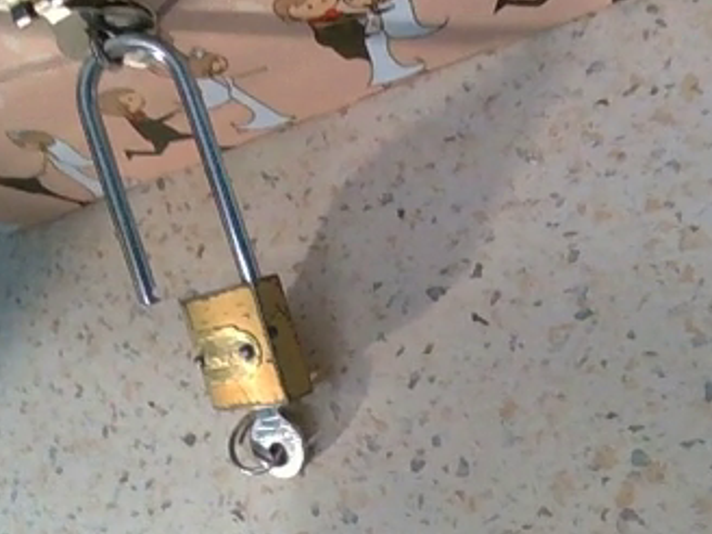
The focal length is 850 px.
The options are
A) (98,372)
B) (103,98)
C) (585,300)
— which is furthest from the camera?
(98,372)

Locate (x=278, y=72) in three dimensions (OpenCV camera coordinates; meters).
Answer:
(-0.017, -0.043, 0.189)

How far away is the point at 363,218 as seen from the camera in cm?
19.1

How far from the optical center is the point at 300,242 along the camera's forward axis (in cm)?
20.0

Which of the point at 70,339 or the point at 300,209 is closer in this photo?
the point at 300,209

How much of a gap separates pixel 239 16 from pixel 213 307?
0.058m

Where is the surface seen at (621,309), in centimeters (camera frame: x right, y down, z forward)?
(4.7, 0.8, 15.1)

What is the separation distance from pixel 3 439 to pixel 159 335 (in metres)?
0.065

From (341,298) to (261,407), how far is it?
0.030 meters

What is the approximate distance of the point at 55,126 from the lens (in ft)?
0.687

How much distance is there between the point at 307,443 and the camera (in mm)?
180

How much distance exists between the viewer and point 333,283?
19.0 centimetres

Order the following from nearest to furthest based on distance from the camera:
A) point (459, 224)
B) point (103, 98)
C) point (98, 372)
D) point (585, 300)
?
point (585, 300), point (459, 224), point (103, 98), point (98, 372)

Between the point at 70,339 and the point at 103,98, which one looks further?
the point at 70,339

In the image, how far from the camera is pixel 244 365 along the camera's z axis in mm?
172

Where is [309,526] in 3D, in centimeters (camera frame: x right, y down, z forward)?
(-1.0, 5.4, 17.4)

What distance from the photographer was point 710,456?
134mm

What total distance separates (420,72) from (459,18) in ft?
0.067

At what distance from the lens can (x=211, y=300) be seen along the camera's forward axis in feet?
0.569

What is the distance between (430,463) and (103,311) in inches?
4.46

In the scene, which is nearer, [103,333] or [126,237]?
[126,237]

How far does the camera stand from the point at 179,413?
205 millimetres

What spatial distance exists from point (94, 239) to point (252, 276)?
93 millimetres
